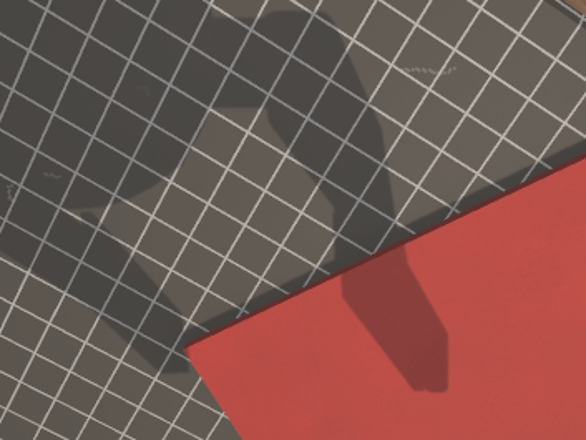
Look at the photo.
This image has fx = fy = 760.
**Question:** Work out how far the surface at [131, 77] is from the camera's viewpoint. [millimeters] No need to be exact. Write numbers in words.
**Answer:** one hundred forty-nine millimetres

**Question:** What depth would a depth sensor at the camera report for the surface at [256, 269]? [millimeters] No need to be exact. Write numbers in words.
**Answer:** one hundred fifty-seven millimetres

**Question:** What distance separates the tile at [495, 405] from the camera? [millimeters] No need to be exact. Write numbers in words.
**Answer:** one hundred fifty-six millimetres

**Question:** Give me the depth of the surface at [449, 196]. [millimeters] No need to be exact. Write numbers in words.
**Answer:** one hundred forty-eight millimetres

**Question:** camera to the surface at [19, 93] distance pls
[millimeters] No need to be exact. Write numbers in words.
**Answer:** one hundred fifty-two millimetres

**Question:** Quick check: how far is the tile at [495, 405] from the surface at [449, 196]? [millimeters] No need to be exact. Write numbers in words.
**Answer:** forty-six millimetres

